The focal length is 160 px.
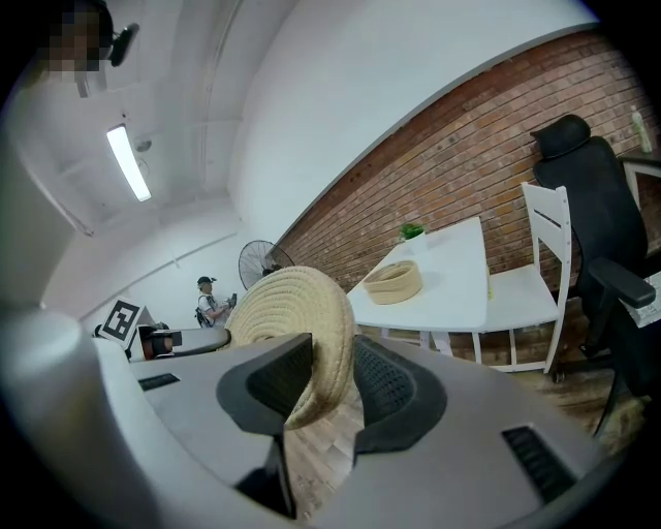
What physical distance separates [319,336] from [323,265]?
1.820 metres

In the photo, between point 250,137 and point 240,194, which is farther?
point 240,194

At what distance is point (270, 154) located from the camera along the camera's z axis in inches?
58.02

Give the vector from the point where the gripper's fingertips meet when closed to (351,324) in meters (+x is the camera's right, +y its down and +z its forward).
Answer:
(0.022, -0.007, 0.005)

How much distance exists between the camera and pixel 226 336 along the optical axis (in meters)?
0.174

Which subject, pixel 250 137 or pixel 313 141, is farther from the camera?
pixel 250 137

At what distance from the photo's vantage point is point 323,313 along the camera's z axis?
0.388ft

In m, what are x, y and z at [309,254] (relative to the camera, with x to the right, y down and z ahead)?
(-0.293, -0.105, 2.051)

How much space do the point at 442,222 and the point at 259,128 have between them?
6.827 ft

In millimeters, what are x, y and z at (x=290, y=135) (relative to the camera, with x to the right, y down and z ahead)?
(-372, -1157, 1175)

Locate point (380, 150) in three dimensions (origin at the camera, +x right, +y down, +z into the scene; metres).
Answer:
(0.333, -0.762, 0.903)

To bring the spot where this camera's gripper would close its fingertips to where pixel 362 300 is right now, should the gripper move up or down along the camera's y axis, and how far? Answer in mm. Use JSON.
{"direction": "down", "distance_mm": 105}

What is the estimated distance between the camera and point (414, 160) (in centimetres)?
80.2

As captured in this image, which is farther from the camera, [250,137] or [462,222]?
[250,137]

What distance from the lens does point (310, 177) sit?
1264mm

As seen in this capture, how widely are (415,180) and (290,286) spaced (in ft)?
3.492

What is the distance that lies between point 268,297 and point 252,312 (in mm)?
33

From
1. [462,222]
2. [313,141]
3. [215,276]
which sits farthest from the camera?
[215,276]

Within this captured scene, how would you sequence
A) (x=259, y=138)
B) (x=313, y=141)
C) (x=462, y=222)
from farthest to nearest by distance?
(x=259, y=138) > (x=313, y=141) > (x=462, y=222)

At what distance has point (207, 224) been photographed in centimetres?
254.1

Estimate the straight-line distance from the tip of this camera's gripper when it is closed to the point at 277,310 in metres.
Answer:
0.069

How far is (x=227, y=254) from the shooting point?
265.7 cm

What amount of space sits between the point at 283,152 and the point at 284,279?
167.9 centimetres

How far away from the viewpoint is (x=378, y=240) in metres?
1.257

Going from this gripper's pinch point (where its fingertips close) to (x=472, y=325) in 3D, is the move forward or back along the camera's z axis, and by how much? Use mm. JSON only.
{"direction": "forward", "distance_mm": 123}

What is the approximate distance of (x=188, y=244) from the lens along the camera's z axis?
2270 mm
